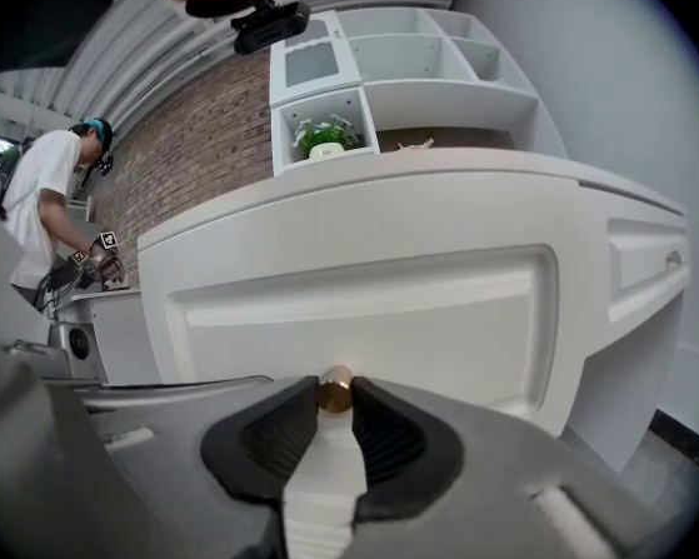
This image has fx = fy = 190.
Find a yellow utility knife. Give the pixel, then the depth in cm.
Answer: not in this picture
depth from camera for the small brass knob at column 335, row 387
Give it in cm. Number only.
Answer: 9.5
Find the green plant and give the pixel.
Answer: column 326, row 138
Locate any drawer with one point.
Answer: column 373, row 300
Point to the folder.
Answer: not visible
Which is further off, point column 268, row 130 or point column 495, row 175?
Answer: point column 268, row 130
